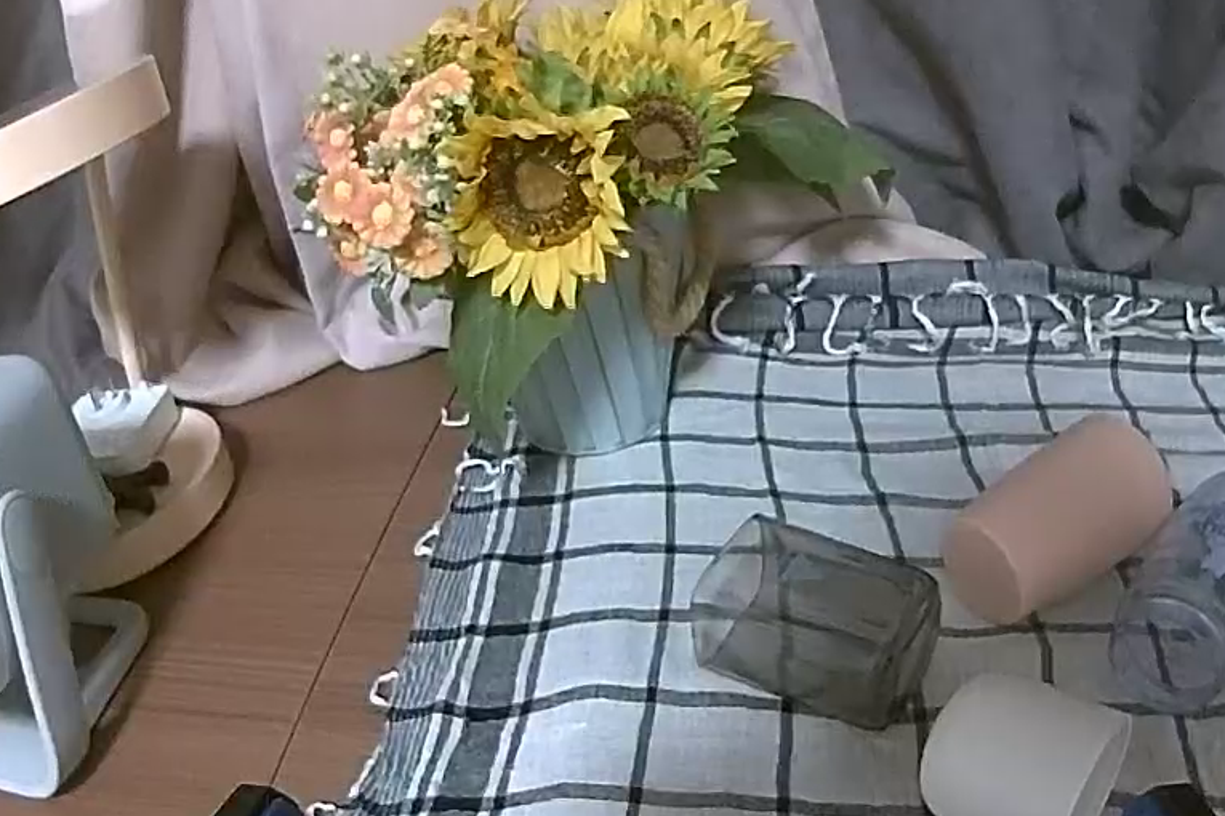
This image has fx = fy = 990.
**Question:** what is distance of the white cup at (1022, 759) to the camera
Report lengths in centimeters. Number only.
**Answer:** 32.5

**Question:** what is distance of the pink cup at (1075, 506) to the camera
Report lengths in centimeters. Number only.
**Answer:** 43.7

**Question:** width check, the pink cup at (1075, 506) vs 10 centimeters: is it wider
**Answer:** No.

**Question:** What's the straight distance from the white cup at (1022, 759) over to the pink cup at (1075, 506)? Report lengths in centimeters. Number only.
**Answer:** 15.6

